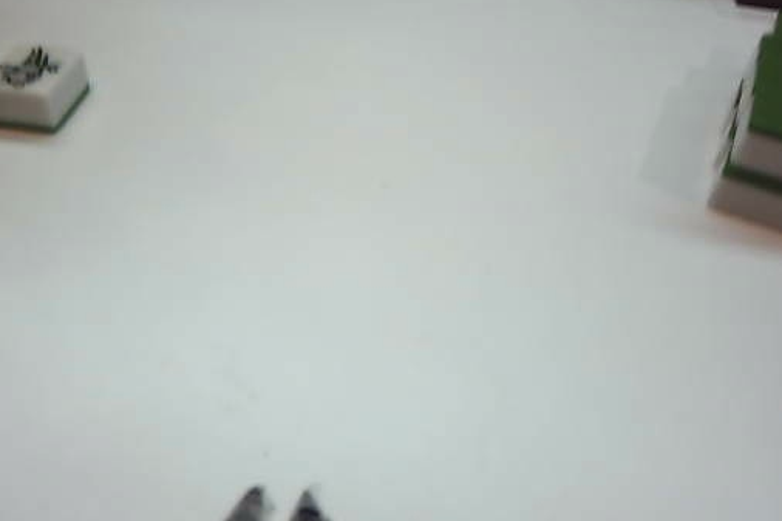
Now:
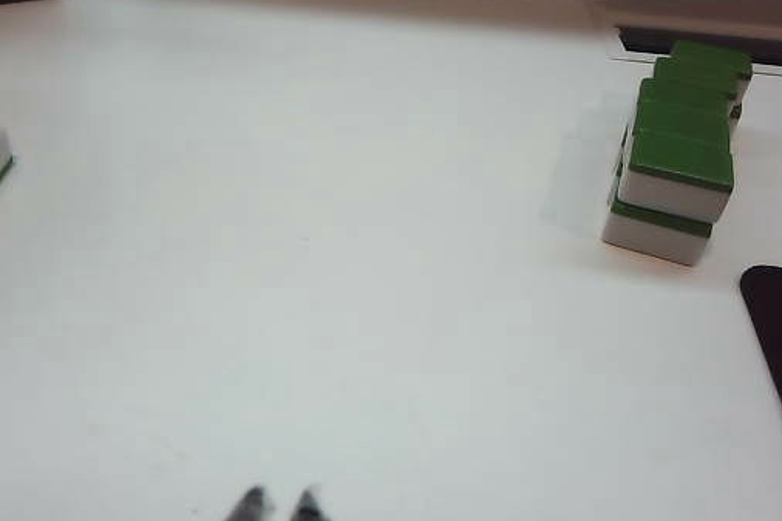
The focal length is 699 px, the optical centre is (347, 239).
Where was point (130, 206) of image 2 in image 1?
[204, 141]
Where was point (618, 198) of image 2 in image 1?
[732, 161]
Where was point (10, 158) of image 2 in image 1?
[86, 85]
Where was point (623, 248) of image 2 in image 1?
[731, 215]
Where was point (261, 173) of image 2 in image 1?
[339, 115]
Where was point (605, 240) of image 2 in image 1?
[711, 206]
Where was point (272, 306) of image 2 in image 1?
[348, 253]
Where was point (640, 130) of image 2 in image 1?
[760, 90]
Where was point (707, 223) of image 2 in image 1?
out of view
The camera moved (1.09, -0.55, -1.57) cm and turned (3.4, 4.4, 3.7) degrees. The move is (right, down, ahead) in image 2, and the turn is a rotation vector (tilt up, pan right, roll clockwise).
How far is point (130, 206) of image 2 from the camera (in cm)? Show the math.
In image 1: (204, 141)
Lens distortion: small
With the camera's turn undone = (204, 141) rotated by (-3.4, -4.4, -3.7) degrees = (143, 193)
Parallax in x = 143 - 130 = 13 px
Pixels from centre = 143 - 347 = -204 px
Depth = (focal length * move right - pixels from centre * move ahead) / parallax = (699 * 1.09 - (-204) * (-1.57)) / 13 = (761.91 - 320.28) / 13 = 441.63 / 13 = 34.0 cm
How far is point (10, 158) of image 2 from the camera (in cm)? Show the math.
In image 1: (86, 85)
Lens distortion: small
With the camera's turn undone = (86, 85) rotated by (-3.4, -4.4, -3.7) degrees = (18, 143)
Parallax in y = 143 - 158 = -15 px
Pixels from centre = 143 - 239 = -96 px
Depth = (focal length * move down - pixels from centre * move ahead) / parallax = (699 * (-0.55) - (-96) * (-1.57)) / (-15) = (-384.45 - 150.72) / (-15) = -535.17 / (-15) = 35.7 cm
